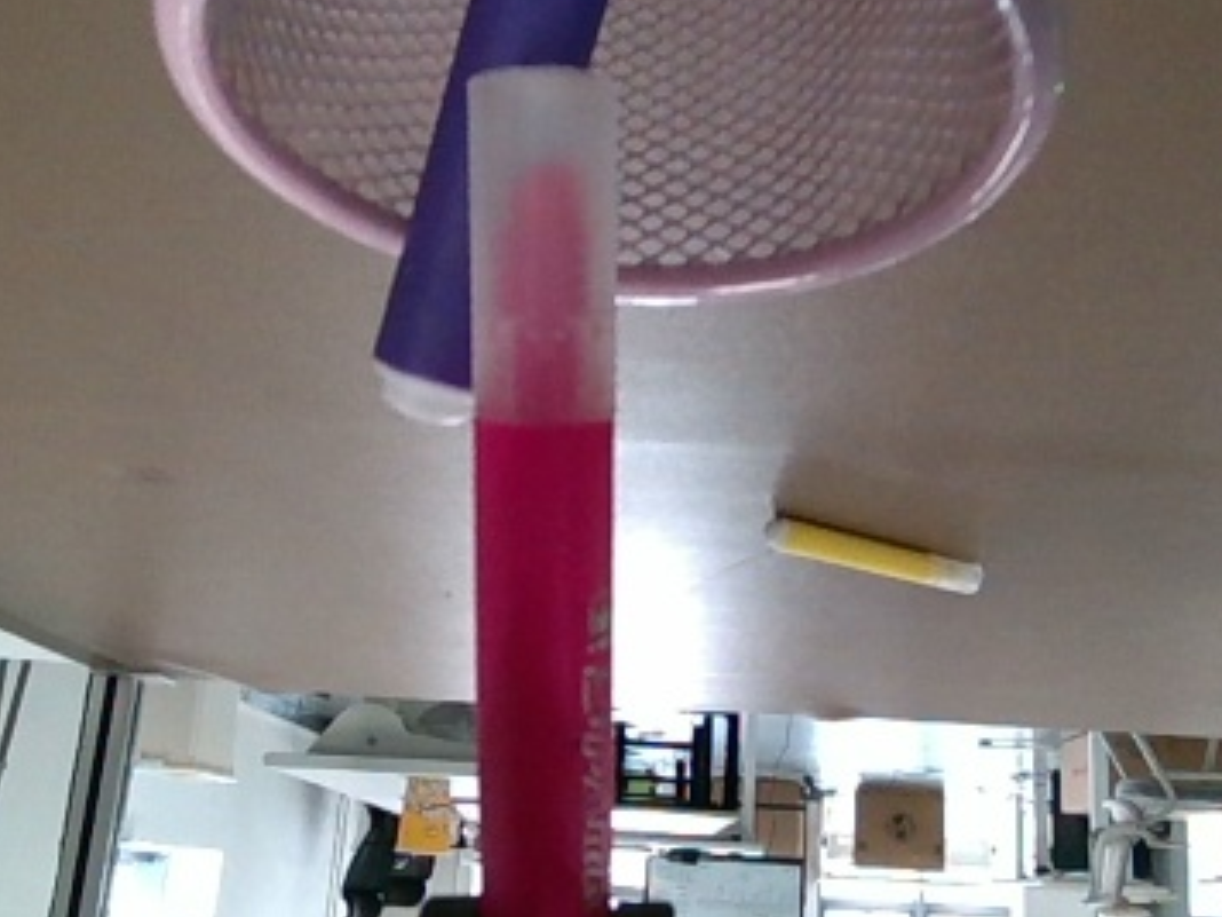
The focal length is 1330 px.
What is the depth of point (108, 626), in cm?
104.1
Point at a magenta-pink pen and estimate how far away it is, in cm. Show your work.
Position in the image: (540, 125)
Endpoints: (478, 664), (609, 664)
Size in the image = 609 - 478 = 131 px
True size ≈ 1.3 cm
Depth = focal length * true size / size in the image = 1330 * 1.3 / 131 = 13.2 cm
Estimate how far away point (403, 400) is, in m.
0.16
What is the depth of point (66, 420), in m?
0.56
